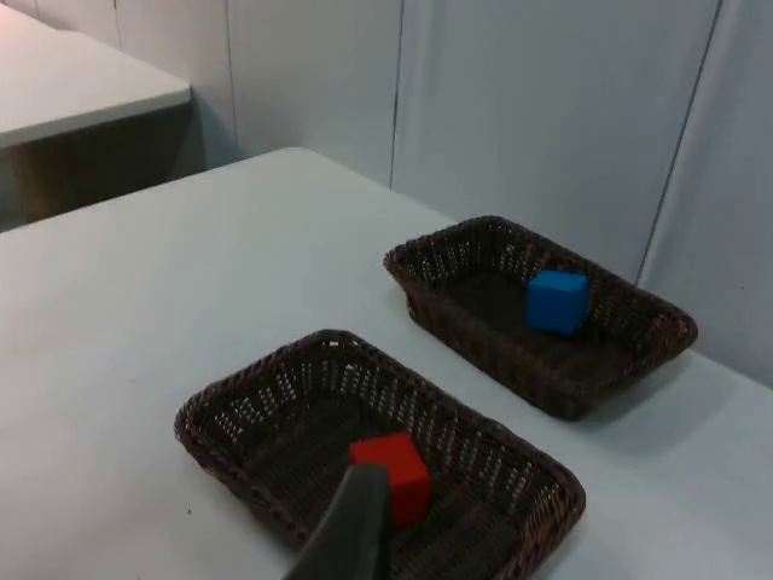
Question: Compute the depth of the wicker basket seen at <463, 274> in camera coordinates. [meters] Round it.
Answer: That's 0.87 meters.

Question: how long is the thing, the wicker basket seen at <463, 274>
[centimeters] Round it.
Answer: around 29 centimeters

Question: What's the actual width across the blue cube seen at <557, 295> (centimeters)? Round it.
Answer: 6 centimeters or so.

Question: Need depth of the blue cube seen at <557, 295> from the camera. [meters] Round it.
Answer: Depth: 0.76 meters.

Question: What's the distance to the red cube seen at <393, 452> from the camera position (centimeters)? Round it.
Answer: Roughly 57 centimeters from the viewpoint.

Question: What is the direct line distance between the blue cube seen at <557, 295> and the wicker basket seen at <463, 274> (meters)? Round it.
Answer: I get 0.14 meters.

